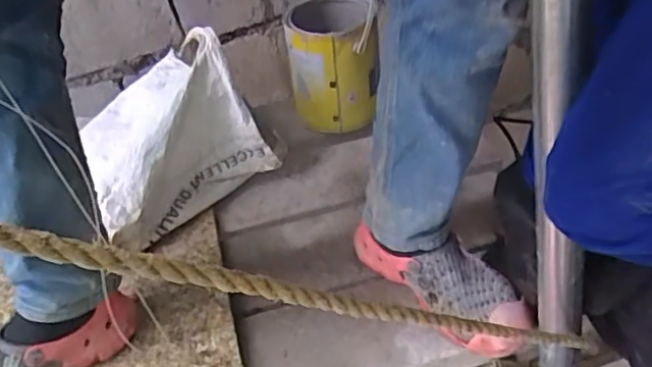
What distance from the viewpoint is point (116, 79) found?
4.311 ft

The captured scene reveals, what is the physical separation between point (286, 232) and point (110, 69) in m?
0.599

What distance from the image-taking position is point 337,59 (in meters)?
1.048

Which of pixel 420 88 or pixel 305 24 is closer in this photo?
pixel 420 88

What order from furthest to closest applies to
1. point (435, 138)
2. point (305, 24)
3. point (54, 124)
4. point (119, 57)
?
point (119, 57) > point (305, 24) > point (435, 138) > point (54, 124)

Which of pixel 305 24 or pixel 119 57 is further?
pixel 119 57

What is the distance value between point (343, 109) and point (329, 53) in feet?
0.369

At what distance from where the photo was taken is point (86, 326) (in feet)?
2.497

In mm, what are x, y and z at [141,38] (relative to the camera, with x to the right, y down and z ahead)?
(-376, -295, 1280)

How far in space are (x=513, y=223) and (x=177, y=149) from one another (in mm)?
494

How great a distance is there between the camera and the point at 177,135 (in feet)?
3.062

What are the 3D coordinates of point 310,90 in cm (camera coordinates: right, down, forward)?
(-2.8, -16.4, 110.5)

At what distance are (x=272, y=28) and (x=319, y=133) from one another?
326 millimetres

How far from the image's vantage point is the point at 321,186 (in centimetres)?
104.7

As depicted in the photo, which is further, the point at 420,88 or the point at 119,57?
the point at 119,57

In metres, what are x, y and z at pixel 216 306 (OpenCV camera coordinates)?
(-0.147, 0.165, 0.844)

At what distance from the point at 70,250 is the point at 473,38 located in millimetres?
449

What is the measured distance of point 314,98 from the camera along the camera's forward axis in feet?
3.655

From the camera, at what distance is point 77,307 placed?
73.4 cm

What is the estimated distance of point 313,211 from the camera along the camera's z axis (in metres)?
1.005

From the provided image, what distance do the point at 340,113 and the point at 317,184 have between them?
5.80 inches

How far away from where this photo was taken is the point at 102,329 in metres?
0.775

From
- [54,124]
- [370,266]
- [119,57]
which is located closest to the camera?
[54,124]
